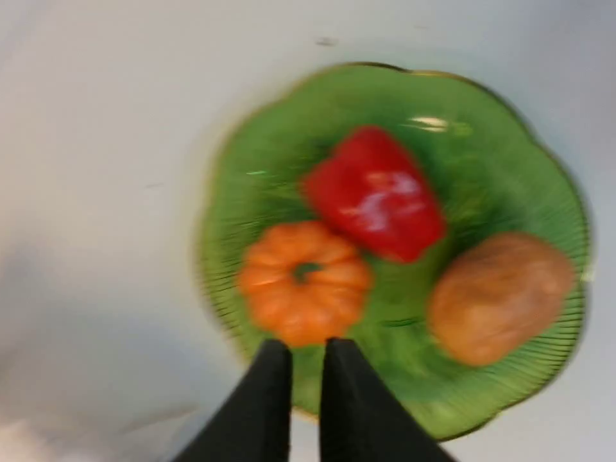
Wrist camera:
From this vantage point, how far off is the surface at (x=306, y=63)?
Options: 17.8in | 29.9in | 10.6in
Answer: 17.8in
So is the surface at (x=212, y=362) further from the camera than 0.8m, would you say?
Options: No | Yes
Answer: No
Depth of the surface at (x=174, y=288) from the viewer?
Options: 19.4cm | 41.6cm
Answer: 41.6cm
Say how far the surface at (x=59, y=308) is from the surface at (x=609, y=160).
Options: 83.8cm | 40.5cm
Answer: 40.5cm
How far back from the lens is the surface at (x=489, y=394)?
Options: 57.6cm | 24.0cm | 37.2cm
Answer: 37.2cm
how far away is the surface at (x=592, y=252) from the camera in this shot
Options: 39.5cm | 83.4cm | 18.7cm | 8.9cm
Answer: 39.5cm
